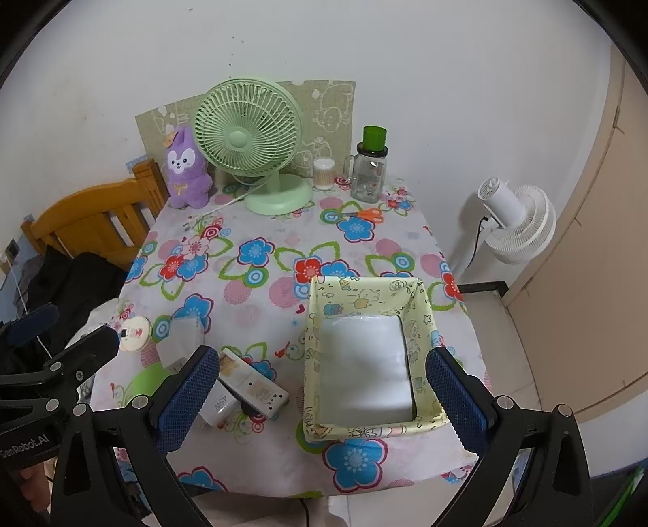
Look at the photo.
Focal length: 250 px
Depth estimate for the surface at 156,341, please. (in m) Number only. 0.365
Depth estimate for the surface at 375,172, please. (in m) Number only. 0.534
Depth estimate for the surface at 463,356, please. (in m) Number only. 0.351
